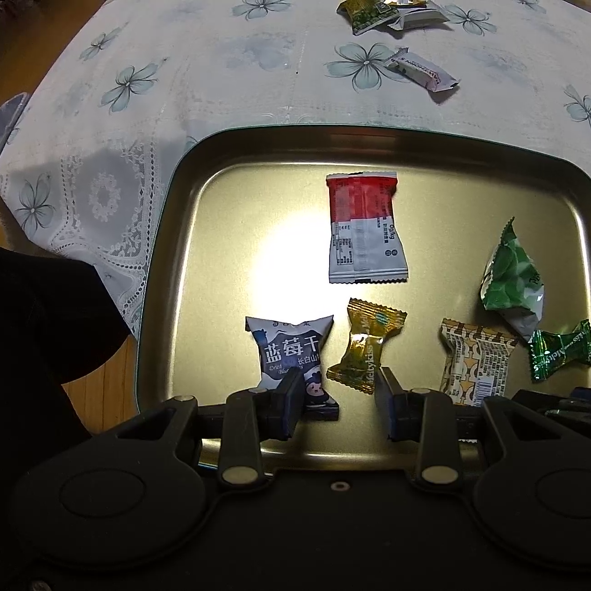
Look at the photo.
> With a gradient filter shading the lower part of the frame, which of the gold twist candy near (366, 348) or the red-and-white sachet near (365, 227) receives heavier shading?
the gold twist candy
> When the white bar is pulled away from the blue-and-white packet near (290, 350), which side of the white bar goes last, left or right?
left
> Is the gold tray near (165, 254) neither right of the centre nor in the exact middle of the photo?
yes
> Were the photo reflected across its horizontal midline, where would the white bar end up, right or left?
right
